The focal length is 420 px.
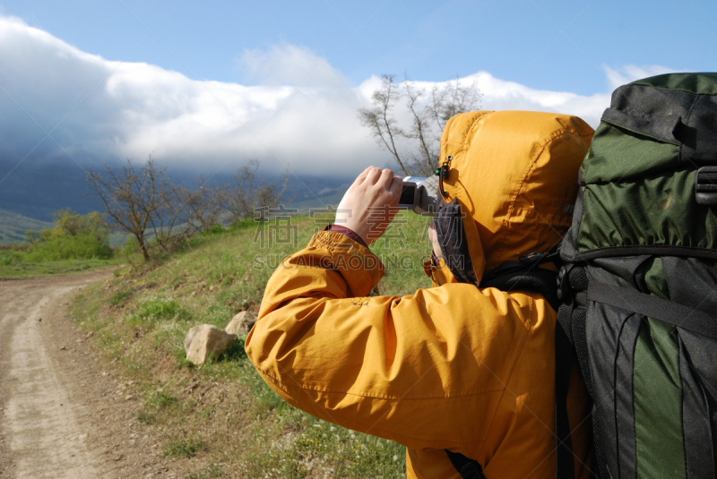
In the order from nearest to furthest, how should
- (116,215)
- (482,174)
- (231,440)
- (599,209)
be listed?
(599,209) → (482,174) → (231,440) → (116,215)

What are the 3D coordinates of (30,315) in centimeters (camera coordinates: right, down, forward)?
(-936, 217, 1188)

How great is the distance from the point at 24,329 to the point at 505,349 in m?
12.8

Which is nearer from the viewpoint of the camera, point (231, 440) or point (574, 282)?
point (574, 282)

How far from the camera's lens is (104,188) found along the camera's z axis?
17.5m

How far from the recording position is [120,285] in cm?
1474

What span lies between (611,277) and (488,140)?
0.51 m

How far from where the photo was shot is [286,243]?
541 inches

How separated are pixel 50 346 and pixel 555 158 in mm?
10797

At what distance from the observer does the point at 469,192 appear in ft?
4.30

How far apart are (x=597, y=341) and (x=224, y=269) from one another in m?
11.4

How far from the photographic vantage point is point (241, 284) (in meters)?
9.95

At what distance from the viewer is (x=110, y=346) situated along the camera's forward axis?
8375 mm

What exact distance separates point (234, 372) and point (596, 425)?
5.62 m

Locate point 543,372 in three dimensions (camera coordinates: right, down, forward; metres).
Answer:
(0.49, 0.35, 1.10)

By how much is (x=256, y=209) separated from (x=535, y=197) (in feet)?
62.0

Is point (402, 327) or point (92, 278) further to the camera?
point (92, 278)

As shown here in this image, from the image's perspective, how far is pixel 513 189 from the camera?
122 cm

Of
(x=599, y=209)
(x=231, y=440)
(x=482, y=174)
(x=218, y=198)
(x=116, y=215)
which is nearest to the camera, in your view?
(x=599, y=209)

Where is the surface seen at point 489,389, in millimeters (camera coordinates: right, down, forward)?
(336, 386, 1067)

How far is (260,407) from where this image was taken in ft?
16.5

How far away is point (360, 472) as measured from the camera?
3.37 m

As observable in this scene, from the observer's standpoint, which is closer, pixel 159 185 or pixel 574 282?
pixel 574 282
